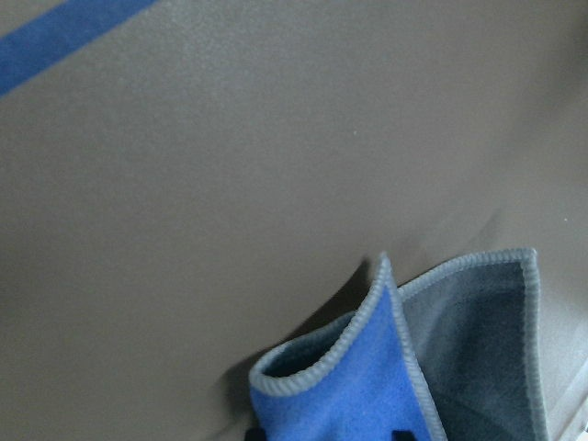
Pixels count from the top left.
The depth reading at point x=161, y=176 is 12 centimetres.
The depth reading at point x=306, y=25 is 14 centimetres.
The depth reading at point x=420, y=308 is 19 centimetres.
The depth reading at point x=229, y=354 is 15 centimetres.
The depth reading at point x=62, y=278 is 11 centimetres.
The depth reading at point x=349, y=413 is 15 centimetres.
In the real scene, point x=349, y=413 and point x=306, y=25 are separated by 14 centimetres, point to point.
